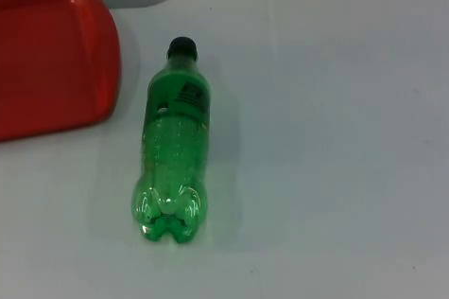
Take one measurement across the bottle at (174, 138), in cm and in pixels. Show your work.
True size ≈ 5.8 cm
Endpoints: (142, 138), (208, 140)
Size in the image = √((208 − 142)² + (140 − 138)²) = 66 px
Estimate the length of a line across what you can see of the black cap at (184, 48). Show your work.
True size ≈ 2.7 cm
Endpoints: (169, 47), (196, 49)
Size in the image = √((196 − 169)² + (49 − 47)²) = 27 px
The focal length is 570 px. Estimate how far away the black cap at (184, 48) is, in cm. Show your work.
Distance from the camera = focal length × true size ÷ size in the image = 570 × 2.7 ÷ 27 = 57.0 cm
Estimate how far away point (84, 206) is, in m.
0.517
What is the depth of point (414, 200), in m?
0.502
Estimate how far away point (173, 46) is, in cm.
60.1
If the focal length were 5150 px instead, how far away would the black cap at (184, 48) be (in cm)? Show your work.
Distance from the camera = focal length × true size ÷ size in the image = 5150 × 2.7 ÷ 27 = 515.0 cm
